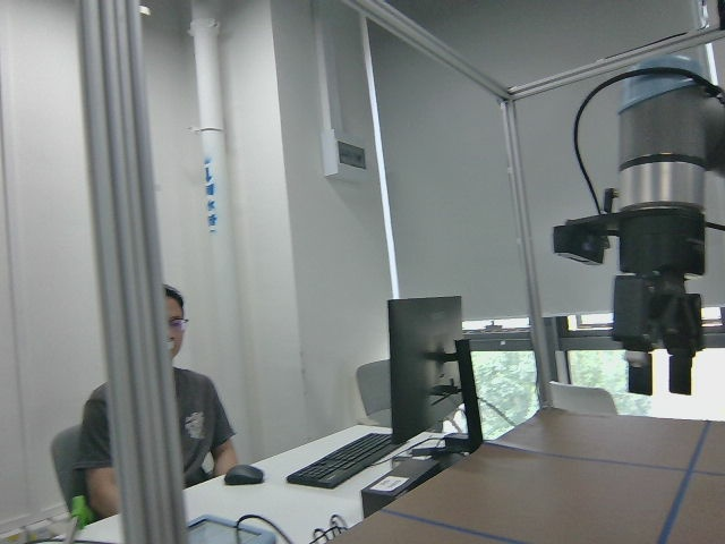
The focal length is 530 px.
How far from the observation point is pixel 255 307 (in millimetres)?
2678

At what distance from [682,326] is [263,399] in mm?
2350

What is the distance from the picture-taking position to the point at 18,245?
220.6 cm

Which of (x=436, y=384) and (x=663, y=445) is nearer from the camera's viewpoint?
(x=663, y=445)

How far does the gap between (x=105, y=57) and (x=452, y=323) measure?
1.161m

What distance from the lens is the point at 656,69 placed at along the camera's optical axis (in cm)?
48.3

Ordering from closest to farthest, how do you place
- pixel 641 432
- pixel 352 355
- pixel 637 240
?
pixel 637 240
pixel 641 432
pixel 352 355

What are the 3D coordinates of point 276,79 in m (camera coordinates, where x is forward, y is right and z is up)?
(2.633, -0.429, 0.972)

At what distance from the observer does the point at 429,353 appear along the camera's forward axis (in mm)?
1316

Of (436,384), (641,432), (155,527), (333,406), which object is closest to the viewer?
(155,527)

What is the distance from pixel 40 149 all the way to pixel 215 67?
960 mm

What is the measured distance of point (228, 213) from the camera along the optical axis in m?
2.697

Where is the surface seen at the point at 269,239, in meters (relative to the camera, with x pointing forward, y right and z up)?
(2.636, -0.469, 0.173)

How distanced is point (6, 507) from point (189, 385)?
3.299 ft

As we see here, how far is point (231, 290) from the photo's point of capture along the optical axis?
2670 mm

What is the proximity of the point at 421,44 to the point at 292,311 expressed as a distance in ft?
5.123

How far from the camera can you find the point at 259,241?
2668mm

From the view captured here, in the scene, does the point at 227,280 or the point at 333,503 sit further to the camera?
the point at 227,280

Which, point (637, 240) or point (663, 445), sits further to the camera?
point (663, 445)

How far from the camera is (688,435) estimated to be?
44.52 inches

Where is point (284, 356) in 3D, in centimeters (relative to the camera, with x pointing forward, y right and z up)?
(256.6, -37.9, -40.2)

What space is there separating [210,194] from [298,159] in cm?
48.5

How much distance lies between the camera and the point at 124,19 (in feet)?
1.789
